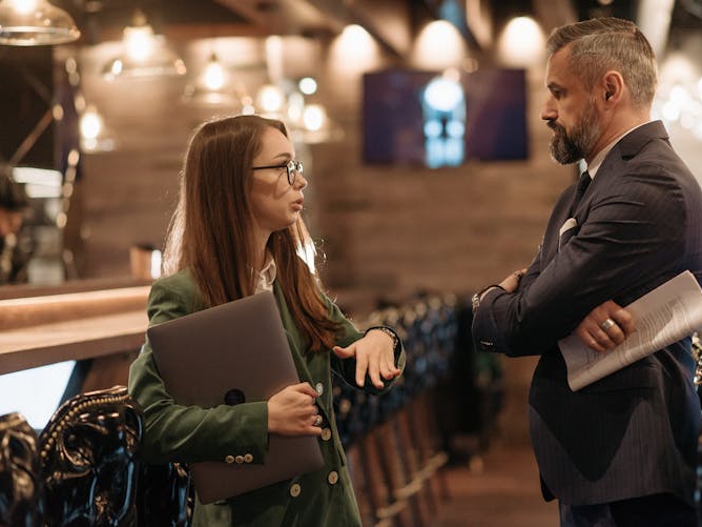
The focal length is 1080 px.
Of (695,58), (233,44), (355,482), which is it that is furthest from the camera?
(695,58)

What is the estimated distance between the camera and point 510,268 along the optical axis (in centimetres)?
826

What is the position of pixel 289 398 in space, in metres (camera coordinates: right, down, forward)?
(-0.10, 0.22, 1.79)

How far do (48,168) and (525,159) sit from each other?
11.7 ft

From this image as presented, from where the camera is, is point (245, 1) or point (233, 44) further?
point (233, 44)

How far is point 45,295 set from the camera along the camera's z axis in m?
4.23

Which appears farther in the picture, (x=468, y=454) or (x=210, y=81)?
(x=468, y=454)

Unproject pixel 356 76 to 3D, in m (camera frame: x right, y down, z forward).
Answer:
(0.05, -1.47, 8.48)

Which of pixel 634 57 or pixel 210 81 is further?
pixel 210 81

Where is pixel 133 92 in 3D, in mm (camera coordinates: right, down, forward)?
(-1653, -1305, 8243)

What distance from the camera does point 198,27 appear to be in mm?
8051

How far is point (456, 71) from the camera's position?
27.4 ft

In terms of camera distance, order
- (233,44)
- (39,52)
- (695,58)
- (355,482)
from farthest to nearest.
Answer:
(695,58)
(233,44)
(39,52)
(355,482)

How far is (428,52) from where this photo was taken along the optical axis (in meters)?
8.53

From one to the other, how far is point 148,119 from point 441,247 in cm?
246

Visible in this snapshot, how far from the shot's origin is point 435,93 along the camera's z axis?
837 cm

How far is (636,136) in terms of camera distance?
2030mm

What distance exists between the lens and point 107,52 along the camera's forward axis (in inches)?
326

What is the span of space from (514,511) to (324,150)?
3.57m

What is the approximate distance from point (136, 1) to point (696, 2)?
4.51 meters

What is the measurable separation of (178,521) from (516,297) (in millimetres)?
751

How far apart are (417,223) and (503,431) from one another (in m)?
1.73

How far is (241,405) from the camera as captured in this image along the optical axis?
70.2 inches
